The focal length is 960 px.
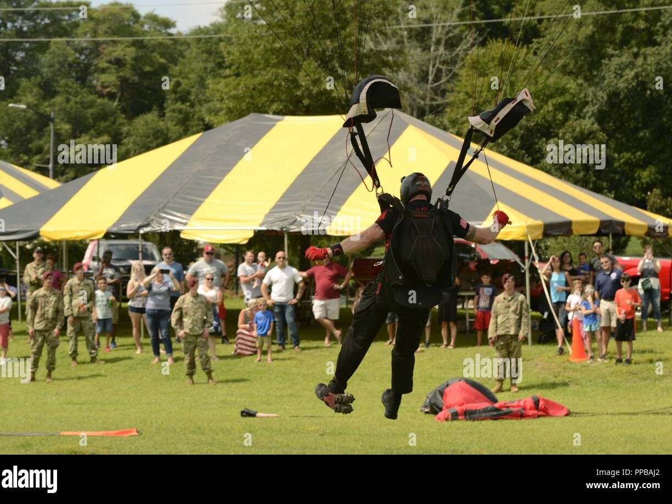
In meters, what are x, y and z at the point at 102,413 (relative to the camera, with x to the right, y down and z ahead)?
(-3.27, 2.26, 13.43)

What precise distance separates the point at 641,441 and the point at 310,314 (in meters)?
12.3

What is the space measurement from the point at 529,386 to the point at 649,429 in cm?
343

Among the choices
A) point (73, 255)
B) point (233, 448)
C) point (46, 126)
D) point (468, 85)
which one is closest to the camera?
point (233, 448)

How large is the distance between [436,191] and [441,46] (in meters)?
39.0

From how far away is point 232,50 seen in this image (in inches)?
1414

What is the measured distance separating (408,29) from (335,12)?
5269 centimetres

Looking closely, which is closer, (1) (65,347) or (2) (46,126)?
(1) (65,347)

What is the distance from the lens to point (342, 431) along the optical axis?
11837 mm

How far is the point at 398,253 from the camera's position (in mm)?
6710

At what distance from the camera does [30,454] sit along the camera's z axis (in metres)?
10.0

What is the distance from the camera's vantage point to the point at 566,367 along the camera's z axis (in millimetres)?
16412

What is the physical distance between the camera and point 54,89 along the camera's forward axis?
244ft

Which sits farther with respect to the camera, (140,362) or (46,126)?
(46,126)

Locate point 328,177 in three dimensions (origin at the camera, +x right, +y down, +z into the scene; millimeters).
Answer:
(-162, -1574, 20265)

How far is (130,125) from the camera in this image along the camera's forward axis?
2645 inches

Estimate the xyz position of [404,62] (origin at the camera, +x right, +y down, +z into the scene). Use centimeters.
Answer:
(260, -720, 3645)

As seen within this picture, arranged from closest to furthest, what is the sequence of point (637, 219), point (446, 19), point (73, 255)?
point (637, 219)
point (73, 255)
point (446, 19)

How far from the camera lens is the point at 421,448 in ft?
34.7

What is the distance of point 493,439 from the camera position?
37.2ft

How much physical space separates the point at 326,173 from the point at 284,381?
19.6 feet

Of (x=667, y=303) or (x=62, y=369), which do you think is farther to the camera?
(x=667, y=303)

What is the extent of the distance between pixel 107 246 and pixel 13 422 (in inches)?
645
